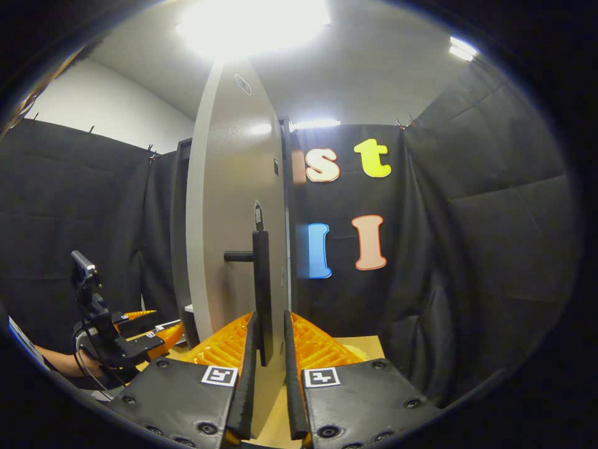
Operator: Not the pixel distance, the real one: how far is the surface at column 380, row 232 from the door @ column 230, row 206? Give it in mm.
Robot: About 876 mm apart.
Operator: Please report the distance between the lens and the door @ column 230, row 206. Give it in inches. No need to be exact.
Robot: The depth is 7 in.
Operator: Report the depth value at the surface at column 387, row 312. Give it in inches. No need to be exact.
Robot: I'd estimate 34 in.
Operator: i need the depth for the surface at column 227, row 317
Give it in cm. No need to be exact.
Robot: Approximately 14 cm.
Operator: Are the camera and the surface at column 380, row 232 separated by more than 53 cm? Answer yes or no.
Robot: yes
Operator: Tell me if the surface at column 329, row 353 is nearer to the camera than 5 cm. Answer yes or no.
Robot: no
